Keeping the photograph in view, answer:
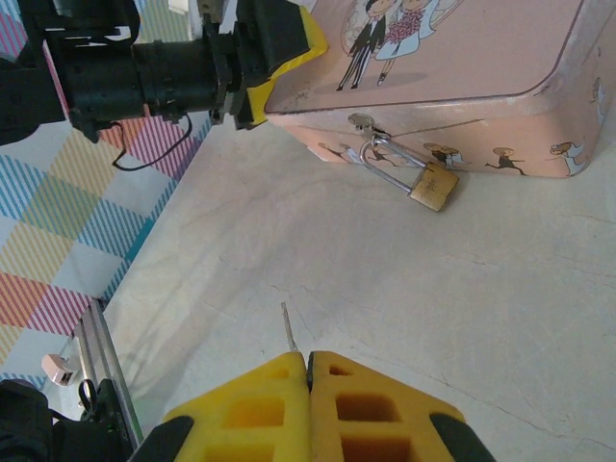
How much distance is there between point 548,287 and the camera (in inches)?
8.51

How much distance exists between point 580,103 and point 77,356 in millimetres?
729

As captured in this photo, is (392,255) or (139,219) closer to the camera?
(392,255)

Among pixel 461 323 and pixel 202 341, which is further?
pixel 202 341

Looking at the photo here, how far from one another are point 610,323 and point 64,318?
30.16 inches

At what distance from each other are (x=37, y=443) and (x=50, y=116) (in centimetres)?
30.8

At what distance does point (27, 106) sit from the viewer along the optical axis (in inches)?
9.79

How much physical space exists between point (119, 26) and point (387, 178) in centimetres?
23.7

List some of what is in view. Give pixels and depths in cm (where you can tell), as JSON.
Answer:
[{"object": "key", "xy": [288, 329]}, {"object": "padlock", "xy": [434, 186], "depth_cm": 27.6}]

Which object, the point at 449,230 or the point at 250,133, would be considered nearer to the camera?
the point at 449,230

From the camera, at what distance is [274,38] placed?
0.899 ft

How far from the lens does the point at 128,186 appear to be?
25.96 inches

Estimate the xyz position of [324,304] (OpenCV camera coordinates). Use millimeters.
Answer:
(18, 61, 322)

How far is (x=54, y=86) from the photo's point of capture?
0.827 feet

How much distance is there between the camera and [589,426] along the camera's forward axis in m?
0.182

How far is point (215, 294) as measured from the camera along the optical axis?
0.436 metres

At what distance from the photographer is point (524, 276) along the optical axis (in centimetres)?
22.7

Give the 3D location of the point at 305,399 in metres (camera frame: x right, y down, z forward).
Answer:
(0.000, 0.030, 0.068)
